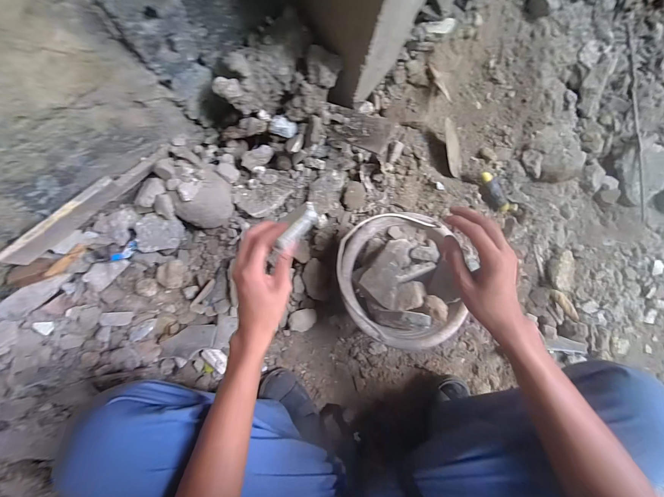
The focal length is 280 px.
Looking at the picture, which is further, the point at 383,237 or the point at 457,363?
the point at 457,363

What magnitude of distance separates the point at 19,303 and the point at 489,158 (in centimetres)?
94.5

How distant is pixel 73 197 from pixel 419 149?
64.6 cm

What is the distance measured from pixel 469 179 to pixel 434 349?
1.352 feet

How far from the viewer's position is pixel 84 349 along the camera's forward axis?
510 mm

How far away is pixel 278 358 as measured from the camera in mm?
647

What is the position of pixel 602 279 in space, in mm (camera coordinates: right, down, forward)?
(696, 80, 732)

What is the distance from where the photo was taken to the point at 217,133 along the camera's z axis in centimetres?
57.5

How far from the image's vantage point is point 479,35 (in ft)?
1.928

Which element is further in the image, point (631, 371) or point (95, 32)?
point (631, 371)

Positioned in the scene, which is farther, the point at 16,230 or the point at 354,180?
the point at 354,180

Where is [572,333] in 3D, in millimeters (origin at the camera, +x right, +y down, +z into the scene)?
(569, 201, 672)

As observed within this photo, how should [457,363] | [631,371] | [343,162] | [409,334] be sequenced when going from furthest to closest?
[457,363]
[343,162]
[409,334]
[631,371]

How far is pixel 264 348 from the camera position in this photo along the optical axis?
350 mm

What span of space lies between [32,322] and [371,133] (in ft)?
2.171

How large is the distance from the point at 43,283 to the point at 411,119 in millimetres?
752

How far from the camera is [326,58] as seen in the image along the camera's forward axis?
491 millimetres

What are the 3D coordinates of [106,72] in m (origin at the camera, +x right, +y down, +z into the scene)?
(-0.269, -0.210, 0.339)

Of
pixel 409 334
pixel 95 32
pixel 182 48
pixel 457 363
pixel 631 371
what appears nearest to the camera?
pixel 95 32

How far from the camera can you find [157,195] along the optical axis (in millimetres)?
505

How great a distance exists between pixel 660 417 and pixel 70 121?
30.52 inches

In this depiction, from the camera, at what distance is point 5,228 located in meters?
0.395

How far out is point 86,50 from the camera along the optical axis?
0.303 meters
